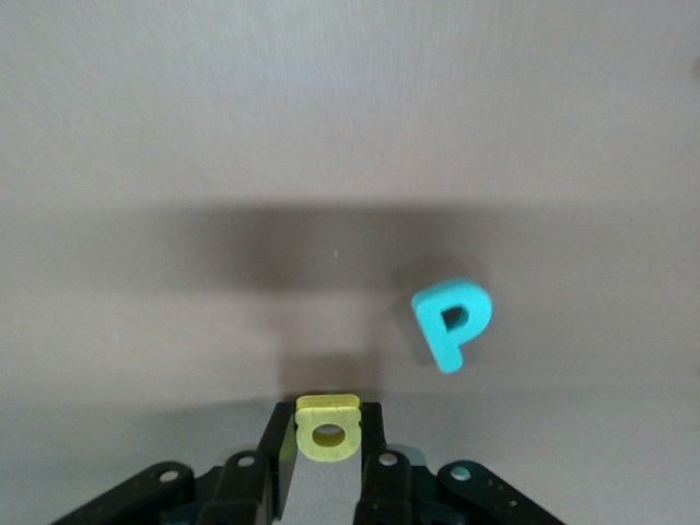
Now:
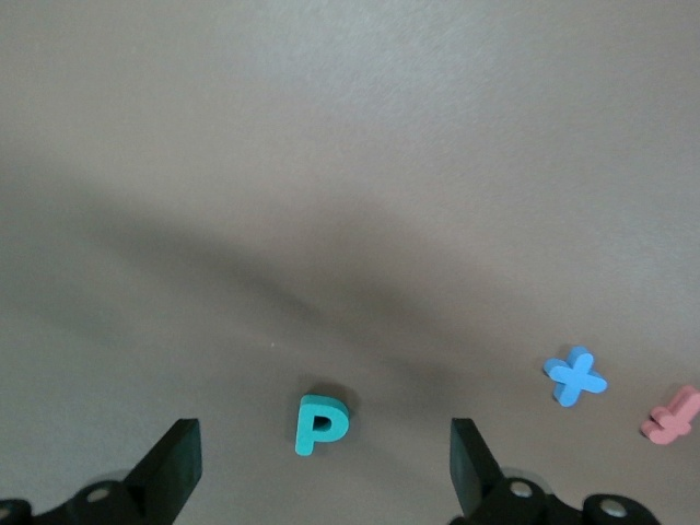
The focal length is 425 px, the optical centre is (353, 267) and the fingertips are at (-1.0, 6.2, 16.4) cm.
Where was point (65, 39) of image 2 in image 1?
out of view
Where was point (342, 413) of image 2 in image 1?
[474, 290]
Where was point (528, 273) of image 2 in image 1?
out of view
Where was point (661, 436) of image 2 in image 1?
out of view
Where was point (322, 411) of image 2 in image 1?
[446, 302]
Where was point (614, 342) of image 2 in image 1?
out of view
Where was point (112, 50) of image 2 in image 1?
out of view
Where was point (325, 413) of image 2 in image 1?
[451, 303]
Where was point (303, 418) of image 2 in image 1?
[427, 323]
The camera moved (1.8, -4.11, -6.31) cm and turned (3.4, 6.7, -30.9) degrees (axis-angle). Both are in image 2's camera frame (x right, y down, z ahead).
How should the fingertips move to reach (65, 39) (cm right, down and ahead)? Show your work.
Match in image 1: out of view, so can't triangulate
Estimated depth: about 16.7 cm
Right of the camera = (x - centre x) * depth / focal length = (65 - 353) * 16.7 / 425 = -11.3 cm
Down from the camera = (y - centre y) * depth / focal length = (39 - 267) * 16.7 / 425 = -9.0 cm
From the fingertips = (right, down, depth) - fingertips = (-11.3, -9.0, 16.7) - (-1.0, 6.2, 16.4) = (-10.3, -15.2, 0.3) cm
Would the fingertips close on that exact spot? no
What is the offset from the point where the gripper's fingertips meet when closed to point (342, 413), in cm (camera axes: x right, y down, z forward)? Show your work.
Match in image 1: (474, 290)
Lens distortion: small
Corrected for the turn = (474, 290) rotated by (-3.4, -6.7, 30.9) degrees = (390, 359)
Disparity in y = 359 - 413 = -54 px
Pixels from centre = 359 - 267 = 92 px
Depth = (focal length * move down - pixels from centre * move ahead) / disparity = (425 * (-4.11) - 92 * (-6.31)) / (-54) = (-1746.75 - (-580.52)) / (-54) = -1166.23 / (-54) = 21.6 cm
Right of the camera = (x - centre x) * depth / focal length = (342 - 353) * 21.6 / 425 = -0.6 cm
Down from the camera = (y - centre y) * depth / focal length = (413 - 267) * 21.6 / 425 = 7.4 cm
From the fingertips = (right, down, depth) - fingertips = (-0.6, 7.4, 21.6) - (-1.0, 6.2, 16.4) = (0.4, 1.2, 5.2) cm
Would the fingertips close on that exact spot? no
